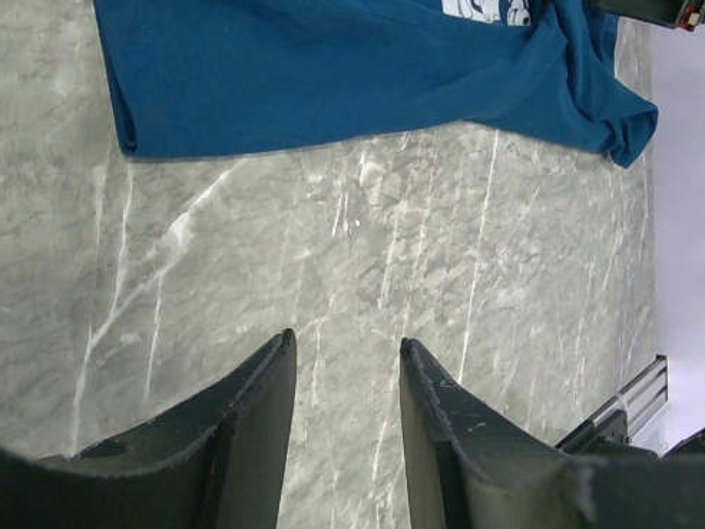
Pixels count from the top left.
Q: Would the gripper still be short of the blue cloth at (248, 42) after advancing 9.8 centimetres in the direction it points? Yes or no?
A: yes
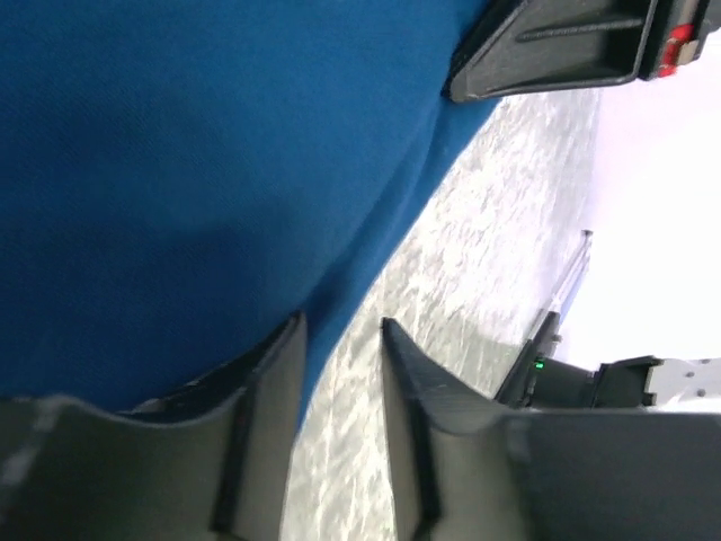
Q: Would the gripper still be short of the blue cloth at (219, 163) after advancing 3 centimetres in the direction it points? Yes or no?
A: no
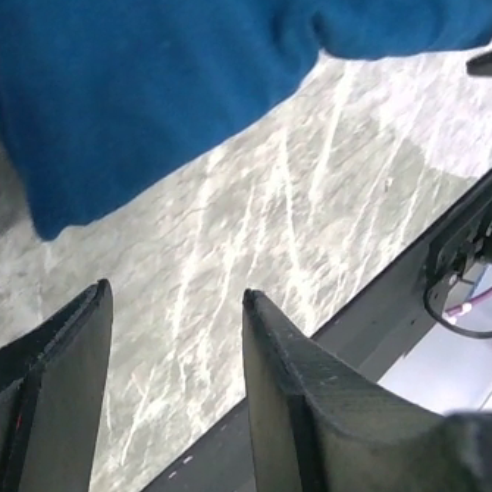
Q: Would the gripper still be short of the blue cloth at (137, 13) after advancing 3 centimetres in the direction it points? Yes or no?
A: yes
